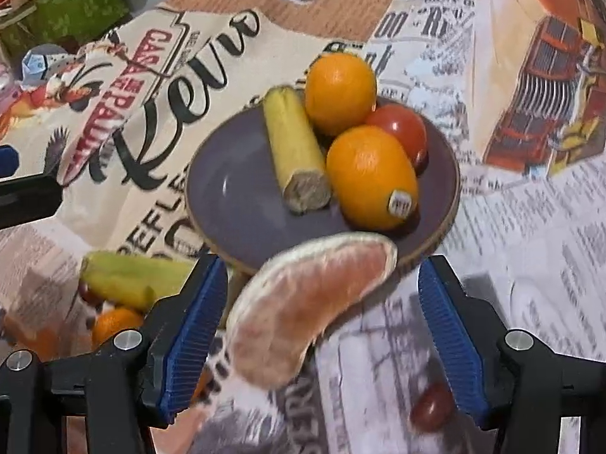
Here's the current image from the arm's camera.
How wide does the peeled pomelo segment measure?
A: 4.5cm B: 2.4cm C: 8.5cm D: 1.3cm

A: 4.5cm

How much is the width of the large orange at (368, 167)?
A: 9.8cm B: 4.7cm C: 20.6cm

B: 4.7cm

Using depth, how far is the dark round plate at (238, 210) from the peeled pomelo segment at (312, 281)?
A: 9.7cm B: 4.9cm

A: 9.7cm

